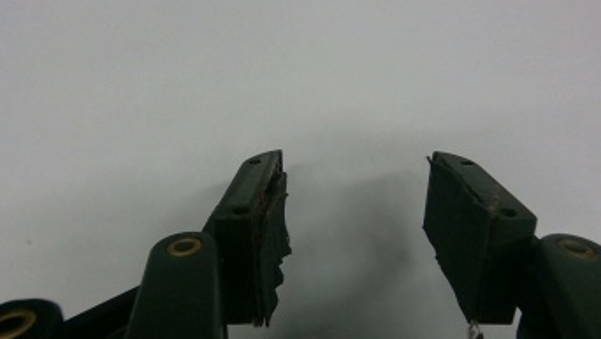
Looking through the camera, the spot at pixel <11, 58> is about 18.7 centimeters away.
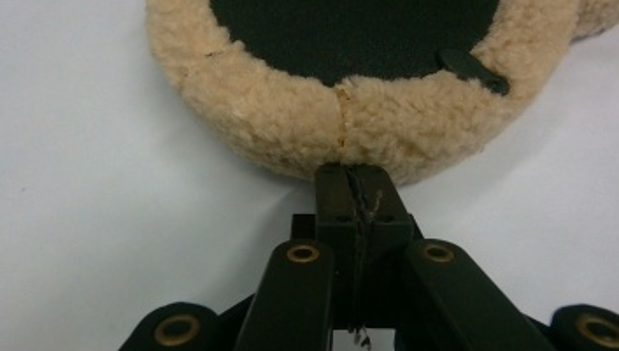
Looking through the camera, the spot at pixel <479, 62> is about 9.3 centimeters away.
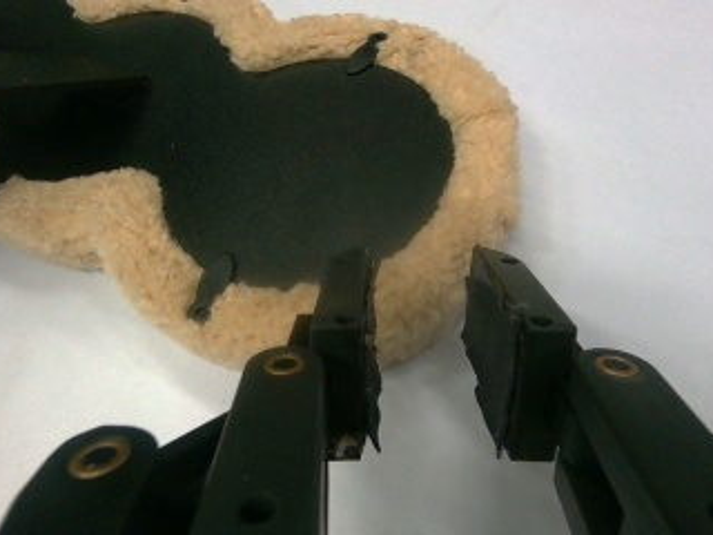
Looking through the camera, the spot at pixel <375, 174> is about 13.5 centimeters away.
